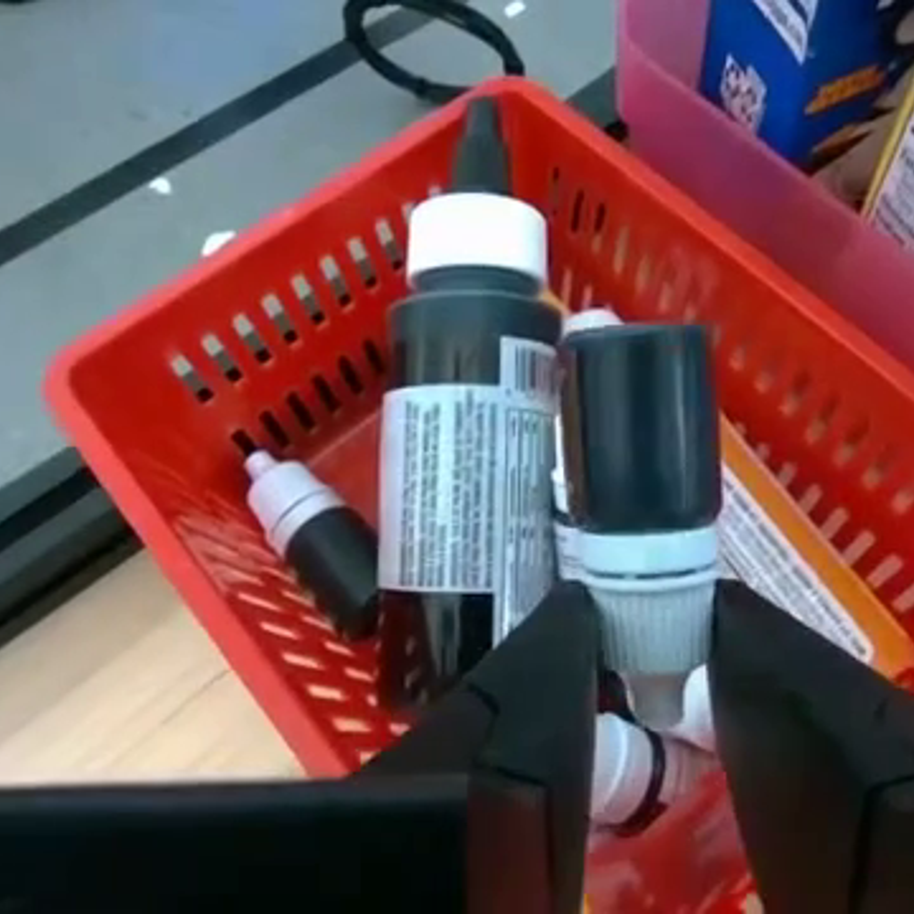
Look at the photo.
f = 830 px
The lateral and vertical move bringing the gripper in line with the black-capped bottle @ (638, 483) is 0.2 centimetres left and 2.1 centimetres up.
Aligning the claw with the red basket @ (260, 382) in the tool frame takes 7.5 centimetres left and 1.3 centimetres up.
The forward offset of the red basket @ (260, 382) from the gripper's fingertips along the tool axis is 7.1 centimetres.
